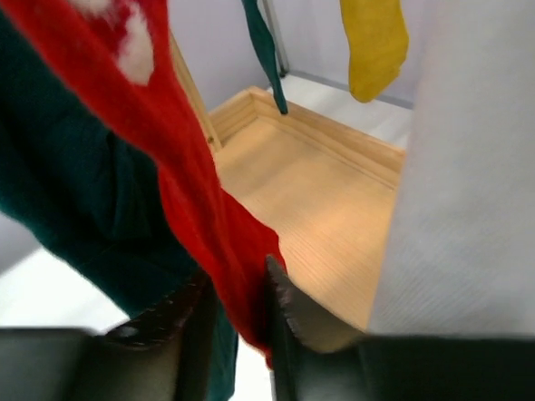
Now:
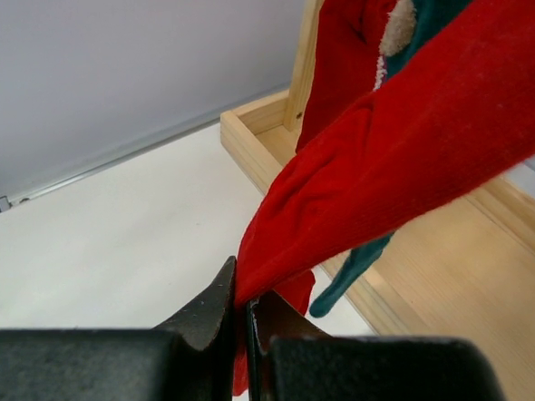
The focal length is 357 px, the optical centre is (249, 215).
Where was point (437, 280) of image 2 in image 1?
[321, 267]
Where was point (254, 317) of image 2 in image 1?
on the gripper
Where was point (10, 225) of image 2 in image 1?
out of view
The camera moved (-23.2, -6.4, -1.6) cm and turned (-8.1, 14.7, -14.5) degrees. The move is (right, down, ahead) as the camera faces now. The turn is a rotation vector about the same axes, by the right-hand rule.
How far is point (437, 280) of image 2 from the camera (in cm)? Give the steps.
Match in image 1: (321, 267)
Lens distortion: small
With the camera's turn undone = (321, 267) rotated by (8.1, -14.7, 14.5) degrees = (220, 221)
Parallax in x = 220 - 437 = -217 px
Pixels from centre = 220 - 249 = -29 px
Depth = (focal length * move right - pixels from centre * move ahead) / parallax = (357 * (-23.2) - (-29) * (-1.6)) / (-217) = (-8282.4 - 46.4) / (-217) = -8328.8 / (-217) = 38.4 cm
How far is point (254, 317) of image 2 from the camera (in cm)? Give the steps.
Match in image 1: it moves with the camera, so can't triangulate
Depth ≈ 8.6 cm
